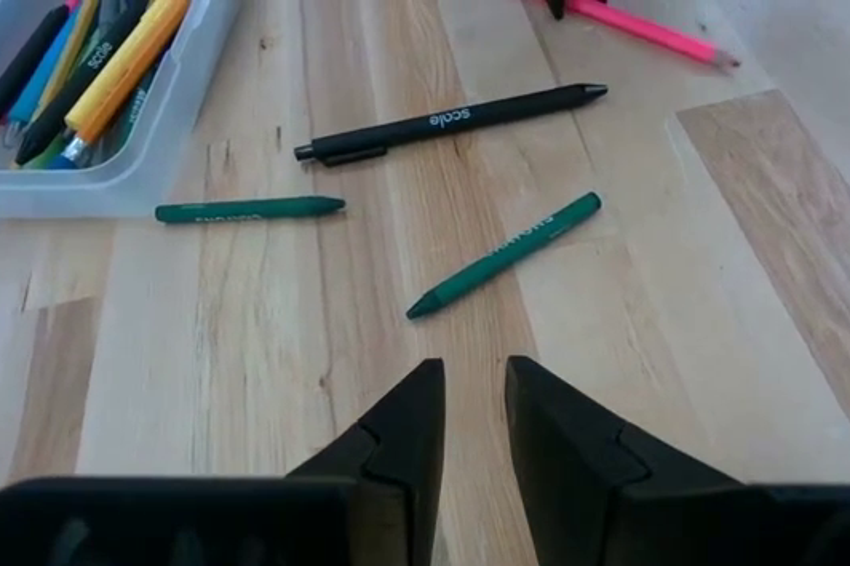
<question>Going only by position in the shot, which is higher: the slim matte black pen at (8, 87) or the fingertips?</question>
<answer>The slim matte black pen at (8, 87) is higher in the shot.</answer>
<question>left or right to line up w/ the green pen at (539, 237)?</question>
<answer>From the hand's current position, the green pen at (539, 237) is to the right.</answer>
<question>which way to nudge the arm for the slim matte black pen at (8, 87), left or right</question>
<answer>With respect to the fingers, the slim matte black pen at (8, 87) is located on the left.</answer>
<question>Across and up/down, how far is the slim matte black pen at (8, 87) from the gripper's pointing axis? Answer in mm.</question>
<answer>Aligning the claw with the slim matte black pen at (8, 87) in the end effector's frame takes 236 mm left and 65 mm up.</answer>
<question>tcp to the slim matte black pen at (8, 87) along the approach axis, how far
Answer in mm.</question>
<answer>The fingertips would draw level with the slim matte black pen at (8, 87) after a forward move of 197 mm.</answer>
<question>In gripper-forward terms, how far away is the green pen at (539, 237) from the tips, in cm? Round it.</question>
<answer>Only counting the approach direction, the green pen at (539, 237) is forward of the fingertip plane by 10 cm.</answer>
